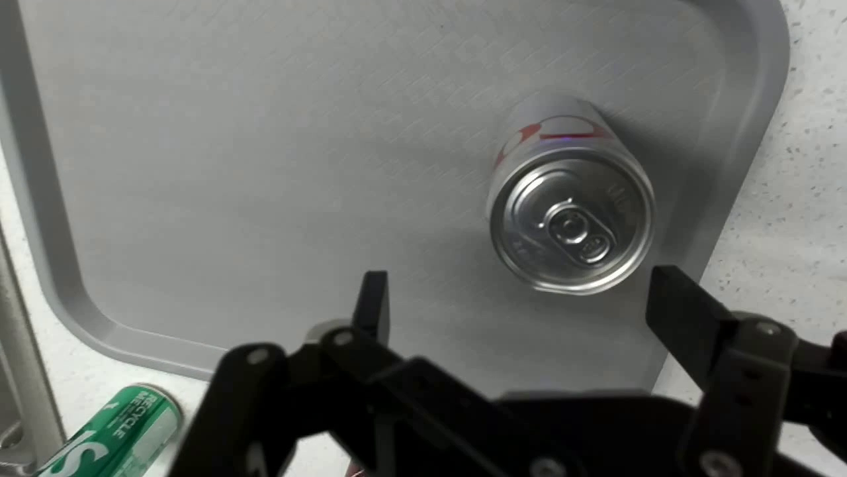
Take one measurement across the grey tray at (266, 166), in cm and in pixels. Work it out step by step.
Physical span ~ 41.6 cm
Edge pixels: (19, 197), (734, 197)
Span in the image = 734 - 19 = 715 px
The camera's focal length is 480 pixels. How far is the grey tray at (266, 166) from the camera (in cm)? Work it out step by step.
Distance from the camera = focal length * physical span / span in the image = 480 * 41.6 / 715 = 27.9 cm
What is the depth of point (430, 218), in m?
0.28
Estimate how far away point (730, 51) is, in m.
0.22
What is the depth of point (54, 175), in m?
0.31
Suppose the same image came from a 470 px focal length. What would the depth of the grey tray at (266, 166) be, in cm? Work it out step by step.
Distance from the camera = focal length * physical span / span in the image = 470 * 41.6 / 715 = 27.3 cm
